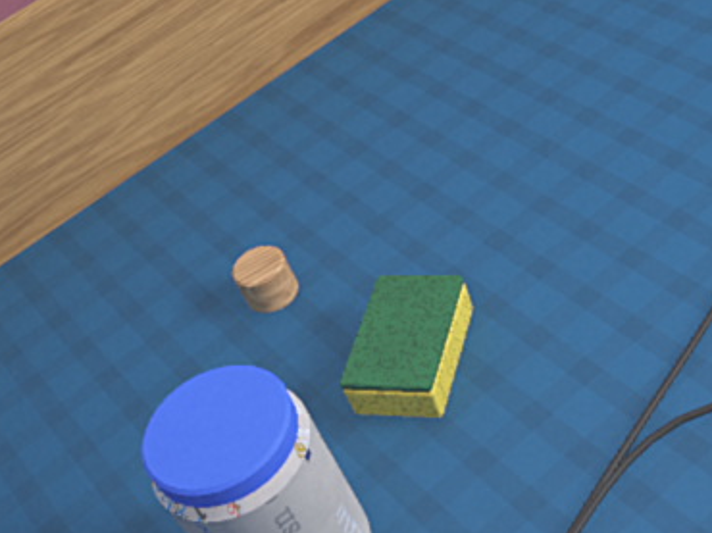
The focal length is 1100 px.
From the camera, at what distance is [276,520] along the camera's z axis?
0.530m

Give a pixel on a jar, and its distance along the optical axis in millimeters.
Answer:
(256, 491), 520 millimeters

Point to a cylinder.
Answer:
(264, 279)

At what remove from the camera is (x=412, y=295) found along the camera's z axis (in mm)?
694

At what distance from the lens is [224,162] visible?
912mm

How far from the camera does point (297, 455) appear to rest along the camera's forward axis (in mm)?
530

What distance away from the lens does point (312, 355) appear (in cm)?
72.9

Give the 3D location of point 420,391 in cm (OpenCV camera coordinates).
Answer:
(3.8, 7.3, 64.2)

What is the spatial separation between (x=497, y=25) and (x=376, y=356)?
38.3 cm

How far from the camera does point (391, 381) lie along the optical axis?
649 mm

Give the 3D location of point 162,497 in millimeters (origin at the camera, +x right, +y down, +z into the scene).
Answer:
(-94, 113, 539)

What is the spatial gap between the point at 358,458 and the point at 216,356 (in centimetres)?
14.8

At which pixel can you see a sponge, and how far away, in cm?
(406, 345), 66.6 cm

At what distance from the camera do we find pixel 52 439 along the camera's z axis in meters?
0.749

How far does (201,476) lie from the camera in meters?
0.517
